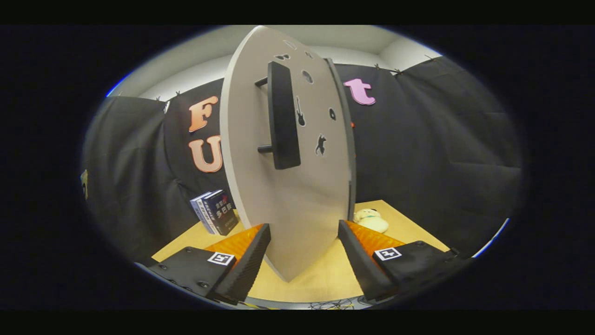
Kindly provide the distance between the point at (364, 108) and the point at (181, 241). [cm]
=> 145.5 centimetres
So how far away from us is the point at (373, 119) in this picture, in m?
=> 0.901 metres
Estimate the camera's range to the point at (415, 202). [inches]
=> 35.8 inches
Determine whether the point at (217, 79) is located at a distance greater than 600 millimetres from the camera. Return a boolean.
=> True
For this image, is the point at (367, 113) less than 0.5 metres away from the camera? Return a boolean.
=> False
